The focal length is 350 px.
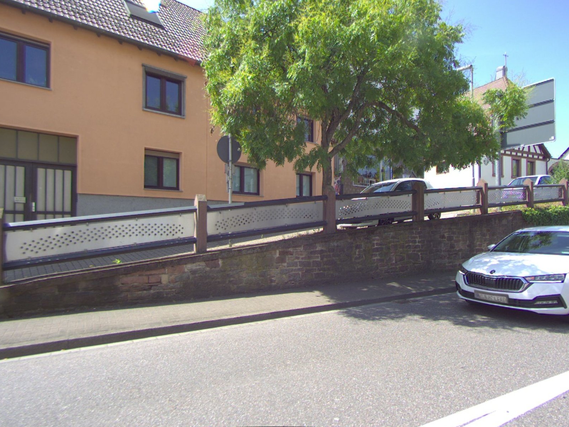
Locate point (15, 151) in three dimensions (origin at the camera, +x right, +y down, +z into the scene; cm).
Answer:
(-745, -163, 957)

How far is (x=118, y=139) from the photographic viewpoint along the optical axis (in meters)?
11.0

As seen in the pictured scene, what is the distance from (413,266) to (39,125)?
11.0 meters

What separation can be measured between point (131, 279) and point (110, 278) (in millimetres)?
341

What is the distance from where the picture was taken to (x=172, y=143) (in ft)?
39.9

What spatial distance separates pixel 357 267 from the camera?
8490mm

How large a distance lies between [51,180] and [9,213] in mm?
1315

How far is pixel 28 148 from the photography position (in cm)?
974

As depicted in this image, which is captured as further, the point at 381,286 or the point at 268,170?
the point at 268,170

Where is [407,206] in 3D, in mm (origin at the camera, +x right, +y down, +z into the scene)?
(3567, -181, 10231)

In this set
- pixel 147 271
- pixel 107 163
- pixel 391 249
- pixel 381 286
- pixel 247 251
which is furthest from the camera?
pixel 107 163

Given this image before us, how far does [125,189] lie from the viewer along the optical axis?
36.6 feet

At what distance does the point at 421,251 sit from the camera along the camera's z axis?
9652mm

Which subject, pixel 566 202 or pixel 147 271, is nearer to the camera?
pixel 147 271

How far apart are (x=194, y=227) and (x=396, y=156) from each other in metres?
4.96

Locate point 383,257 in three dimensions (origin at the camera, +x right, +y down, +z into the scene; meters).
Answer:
(2.53, 1.08, 8.95)

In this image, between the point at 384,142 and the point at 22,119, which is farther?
the point at 22,119

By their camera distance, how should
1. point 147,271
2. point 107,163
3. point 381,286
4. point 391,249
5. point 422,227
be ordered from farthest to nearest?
point 107,163
point 422,227
point 391,249
point 381,286
point 147,271

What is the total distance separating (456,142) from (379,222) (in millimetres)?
3014

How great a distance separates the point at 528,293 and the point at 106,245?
23.2ft

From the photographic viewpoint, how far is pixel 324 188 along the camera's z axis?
27.9 ft

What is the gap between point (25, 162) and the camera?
9626 mm

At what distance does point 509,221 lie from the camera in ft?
39.3
